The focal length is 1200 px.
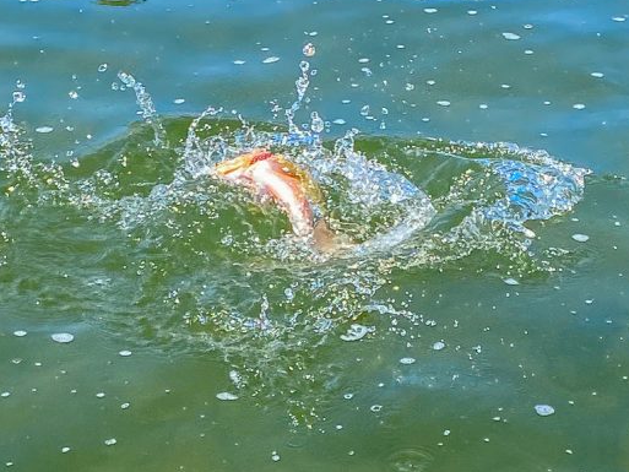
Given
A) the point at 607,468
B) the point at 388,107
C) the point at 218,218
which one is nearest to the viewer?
the point at 607,468

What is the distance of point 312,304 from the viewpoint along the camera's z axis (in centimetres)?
558

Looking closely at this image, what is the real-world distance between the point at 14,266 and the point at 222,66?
2.62 metres

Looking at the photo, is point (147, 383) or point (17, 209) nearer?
point (147, 383)

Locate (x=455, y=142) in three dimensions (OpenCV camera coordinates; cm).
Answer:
(83, -55, 704)

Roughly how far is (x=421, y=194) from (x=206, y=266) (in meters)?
1.32

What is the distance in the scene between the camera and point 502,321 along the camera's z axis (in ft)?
18.4

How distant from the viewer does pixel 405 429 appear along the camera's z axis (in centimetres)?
498

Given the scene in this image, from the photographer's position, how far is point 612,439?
4.98 meters

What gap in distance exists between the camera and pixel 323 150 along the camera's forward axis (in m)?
6.82

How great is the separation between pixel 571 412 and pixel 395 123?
265 cm

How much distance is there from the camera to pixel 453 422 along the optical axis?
5.03 m

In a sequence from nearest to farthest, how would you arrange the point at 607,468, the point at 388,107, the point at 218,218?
the point at 607,468 → the point at 218,218 → the point at 388,107

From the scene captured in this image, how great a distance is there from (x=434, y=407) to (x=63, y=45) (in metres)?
4.34

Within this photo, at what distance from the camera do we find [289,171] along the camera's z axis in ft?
20.7

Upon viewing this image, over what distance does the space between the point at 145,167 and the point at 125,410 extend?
1998 mm

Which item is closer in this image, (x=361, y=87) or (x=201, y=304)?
(x=201, y=304)

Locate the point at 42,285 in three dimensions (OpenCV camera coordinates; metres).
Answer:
(-1.30, 0.23, 5.75)

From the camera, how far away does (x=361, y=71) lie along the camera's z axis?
7911 mm

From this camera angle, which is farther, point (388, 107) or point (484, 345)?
point (388, 107)

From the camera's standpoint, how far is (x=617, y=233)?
6.31 m

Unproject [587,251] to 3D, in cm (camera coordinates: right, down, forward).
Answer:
(140, 8, 614)

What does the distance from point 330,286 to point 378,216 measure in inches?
28.2
